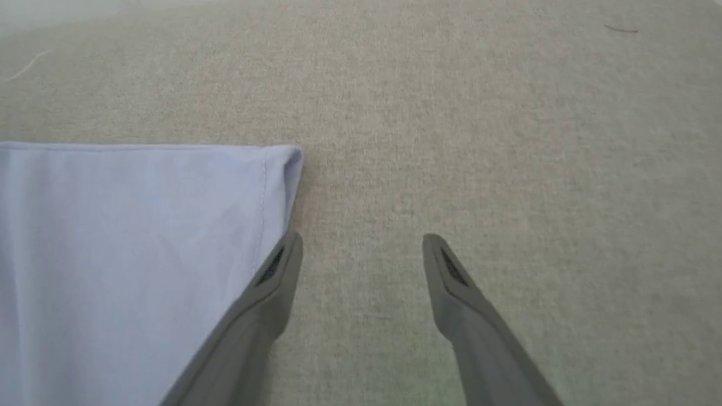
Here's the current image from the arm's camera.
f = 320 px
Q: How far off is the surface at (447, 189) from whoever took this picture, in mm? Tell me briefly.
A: About 150 millimeters from the camera.
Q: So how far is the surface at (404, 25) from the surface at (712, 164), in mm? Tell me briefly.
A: It comes to 187 millimeters.
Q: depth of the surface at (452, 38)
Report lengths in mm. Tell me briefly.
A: Depth: 201 millimeters.
